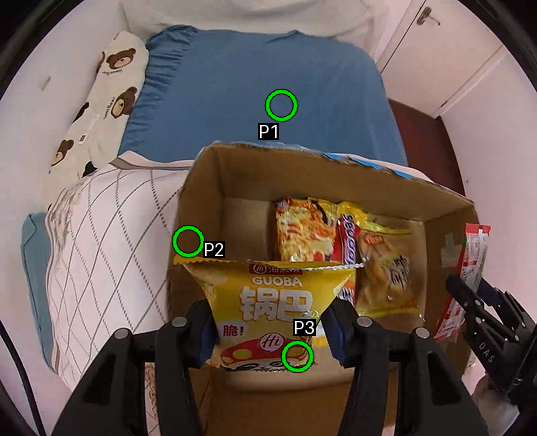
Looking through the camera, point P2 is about 13.8 centimetres away.
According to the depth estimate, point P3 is 9.1 centimetres from the camera.
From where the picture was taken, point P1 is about 69.3 centimetres away.
